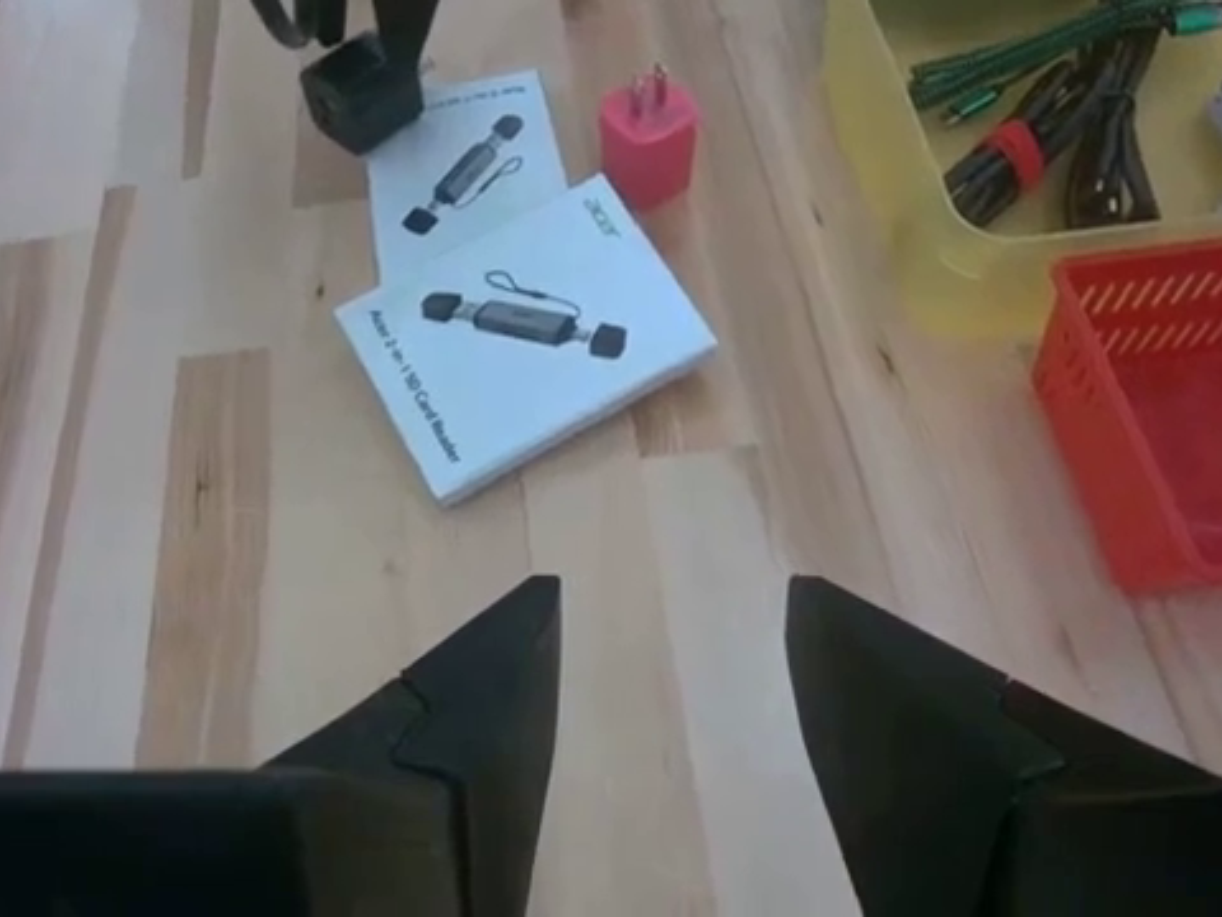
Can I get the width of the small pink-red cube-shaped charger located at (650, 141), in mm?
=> 44 millimetres
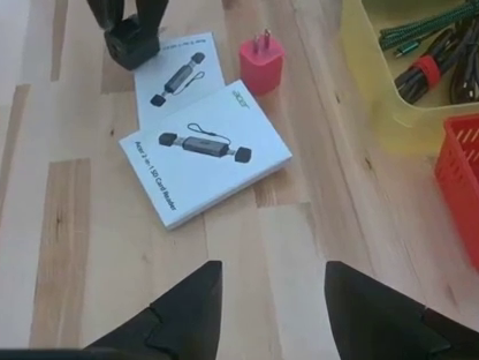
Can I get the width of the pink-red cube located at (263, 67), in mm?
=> 39 millimetres
